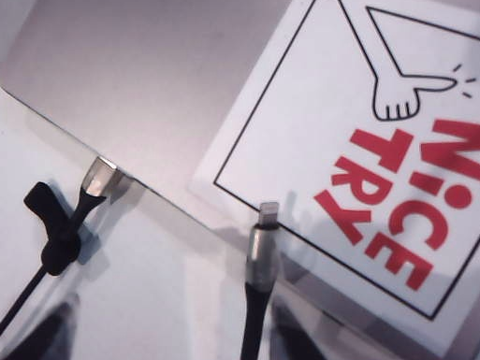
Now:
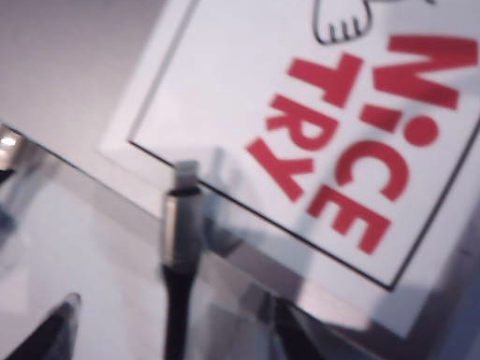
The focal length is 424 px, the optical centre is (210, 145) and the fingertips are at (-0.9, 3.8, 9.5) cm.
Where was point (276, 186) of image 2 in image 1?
[339, 230]
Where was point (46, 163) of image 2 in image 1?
[131, 192]
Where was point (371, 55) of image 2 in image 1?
[420, 133]
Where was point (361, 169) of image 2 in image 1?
[410, 223]
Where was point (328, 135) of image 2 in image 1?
[384, 193]
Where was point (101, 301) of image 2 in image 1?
[174, 313]
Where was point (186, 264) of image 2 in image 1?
[266, 285]
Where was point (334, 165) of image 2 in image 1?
[388, 217]
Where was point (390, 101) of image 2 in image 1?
[434, 171]
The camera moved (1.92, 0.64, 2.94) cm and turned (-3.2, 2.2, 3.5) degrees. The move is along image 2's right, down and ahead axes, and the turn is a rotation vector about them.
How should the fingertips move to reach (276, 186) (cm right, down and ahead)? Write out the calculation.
Match in image 1: (339, 230)
Lens distortion: small
With the camera's turn undone = (339, 230) rotated by (3.2, -2.2, -3.5) degrees = (324, 197)
Disparity in x = 324 - 276 = 48 px
Pixels from centre = 324 - 210 = 114 px
Depth = (focal length * move right - pixels from centre * move ahead) / disparity = (424 * 1.92 - 114 * 2.94) / 48 = (814.08 - 335.16) / 48 = 478.92 / 48 = 10.0 cm
Right of the camera = (x - centre x) * depth / focal length = (276 - 210) * 10.0 / 424 = 1.6 cm
Down from the camera = (y - centre y) * depth / focal length = (186 - 145) * 10.0 / 424 = 1.0 cm
Offset = (right, down, depth) - fingertips = (1.6, 1.0, 10.0) - (-0.9, 3.8, 9.5) = (2.5, -2.8, 0.5) cm
Between the fingers? no
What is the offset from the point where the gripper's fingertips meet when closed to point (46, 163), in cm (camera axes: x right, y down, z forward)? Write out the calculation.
Match in image 1: (131, 192)
Lens distortion: small
With the camera's turn undone = (131, 192) rotated by (3.2, -2.2, -3.5) degrees = (117, 174)
Disparity in x = 117 - 46 = 71 px
Pixels from centre = 117 - 210 = -93 px
Depth = (focal length * move right - pixels from centre * move ahead) / disparity = (424 * 1.92 - (-93) * 2.94) / 71 = (814.08 - (-273.42)) / 71 = 1087.5 / 71 = 15.3 cm
Right of the camera = (x - centre x) * depth / focal length = (46 - 210) * 15.3 / 424 = -5.9 cm
Down from the camera = (y - centre y) * depth / focal length = (163 - 145) * 15.3 / 424 = 0.6 cm
Offset = (right, down, depth) - fingertips = (-5.9, 0.6, 15.3) - (-0.9, 3.8, 9.5) = (-5.0, -3.2, 5.8) cm
Between the fingers? no
